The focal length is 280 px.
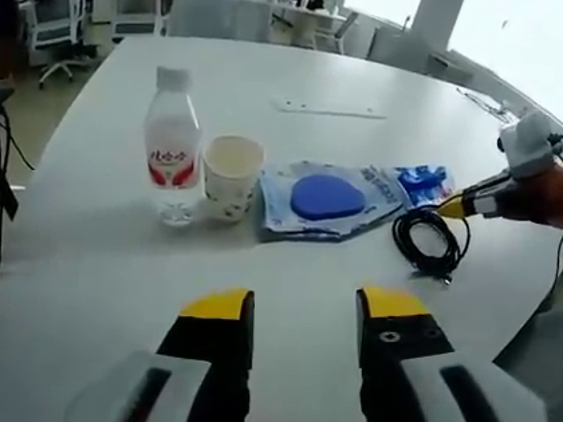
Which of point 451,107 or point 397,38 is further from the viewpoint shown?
point 397,38

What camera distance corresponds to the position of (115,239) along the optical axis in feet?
0.89

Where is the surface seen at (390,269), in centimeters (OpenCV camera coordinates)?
(13.0, 7.5, 32.1)

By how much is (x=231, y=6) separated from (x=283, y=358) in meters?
1.23

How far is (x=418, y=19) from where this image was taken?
248.6cm

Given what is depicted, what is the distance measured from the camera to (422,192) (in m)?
0.43

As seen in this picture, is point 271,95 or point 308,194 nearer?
point 308,194

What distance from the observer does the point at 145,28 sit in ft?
5.84

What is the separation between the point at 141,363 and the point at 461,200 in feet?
1.26

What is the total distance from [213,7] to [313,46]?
219.8cm

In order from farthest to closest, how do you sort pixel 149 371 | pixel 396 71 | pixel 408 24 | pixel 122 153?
pixel 408 24 > pixel 396 71 > pixel 122 153 > pixel 149 371

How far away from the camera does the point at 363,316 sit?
0.10 m

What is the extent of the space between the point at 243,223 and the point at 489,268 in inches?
14.56

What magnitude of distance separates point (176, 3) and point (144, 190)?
996mm

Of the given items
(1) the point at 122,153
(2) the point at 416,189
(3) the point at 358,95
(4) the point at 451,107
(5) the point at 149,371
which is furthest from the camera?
(4) the point at 451,107

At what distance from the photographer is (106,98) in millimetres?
465

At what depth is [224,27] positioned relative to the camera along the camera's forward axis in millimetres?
986

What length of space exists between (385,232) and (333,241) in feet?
0.27

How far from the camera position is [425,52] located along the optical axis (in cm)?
186.9

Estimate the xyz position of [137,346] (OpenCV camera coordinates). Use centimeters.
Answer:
(-12.6, 12.2, 20.4)

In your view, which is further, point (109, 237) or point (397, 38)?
point (397, 38)

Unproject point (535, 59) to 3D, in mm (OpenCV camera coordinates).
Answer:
(2219, -1229, 1436)

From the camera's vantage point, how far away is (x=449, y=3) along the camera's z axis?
2034mm
